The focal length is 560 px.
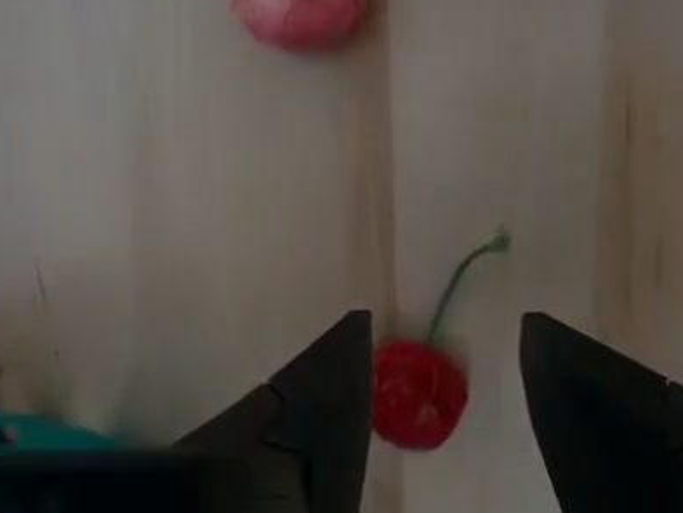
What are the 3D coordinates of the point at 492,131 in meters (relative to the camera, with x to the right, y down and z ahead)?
(0.034, -0.028, 0.124)

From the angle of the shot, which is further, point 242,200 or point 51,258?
point 51,258

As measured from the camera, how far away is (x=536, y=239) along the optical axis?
0.126m

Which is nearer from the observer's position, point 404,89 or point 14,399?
point 404,89

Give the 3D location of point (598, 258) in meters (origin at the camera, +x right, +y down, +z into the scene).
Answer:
(0.058, 0.000, 0.122)

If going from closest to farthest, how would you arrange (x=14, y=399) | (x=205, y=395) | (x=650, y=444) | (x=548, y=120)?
(x=650, y=444), (x=548, y=120), (x=205, y=395), (x=14, y=399)

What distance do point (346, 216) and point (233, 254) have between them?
0.110ft

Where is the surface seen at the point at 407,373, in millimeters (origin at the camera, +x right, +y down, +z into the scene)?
(16, 27, 131)

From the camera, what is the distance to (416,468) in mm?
148

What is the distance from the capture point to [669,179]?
4.49 inches

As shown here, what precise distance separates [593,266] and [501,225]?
23mm

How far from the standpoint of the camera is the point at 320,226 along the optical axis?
14.2cm

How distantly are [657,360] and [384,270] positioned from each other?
0.067 m

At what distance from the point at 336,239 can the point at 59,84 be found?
8.8cm

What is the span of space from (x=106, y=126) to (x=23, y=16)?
0.037 meters

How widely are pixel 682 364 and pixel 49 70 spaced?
6.98 inches

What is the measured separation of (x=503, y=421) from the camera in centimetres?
13.8

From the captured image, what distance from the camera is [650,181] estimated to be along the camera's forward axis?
0.115 metres

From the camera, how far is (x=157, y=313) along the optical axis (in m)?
0.164

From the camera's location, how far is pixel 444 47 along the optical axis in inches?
4.86

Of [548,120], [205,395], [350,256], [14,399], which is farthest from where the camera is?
[14,399]

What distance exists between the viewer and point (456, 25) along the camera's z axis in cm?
12.2
